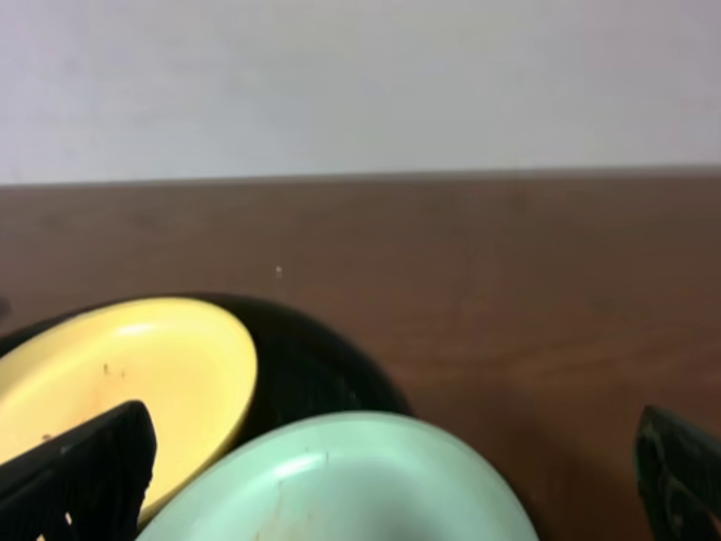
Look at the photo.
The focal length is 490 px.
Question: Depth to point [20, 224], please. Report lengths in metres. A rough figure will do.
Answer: approx. 0.57 metres

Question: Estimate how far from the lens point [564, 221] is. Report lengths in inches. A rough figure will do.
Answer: approx. 19 inches

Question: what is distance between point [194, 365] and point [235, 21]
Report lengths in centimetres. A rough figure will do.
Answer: approx. 38 centimetres

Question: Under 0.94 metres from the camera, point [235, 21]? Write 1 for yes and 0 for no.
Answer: 1

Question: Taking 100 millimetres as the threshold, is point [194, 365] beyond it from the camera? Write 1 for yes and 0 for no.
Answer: 1

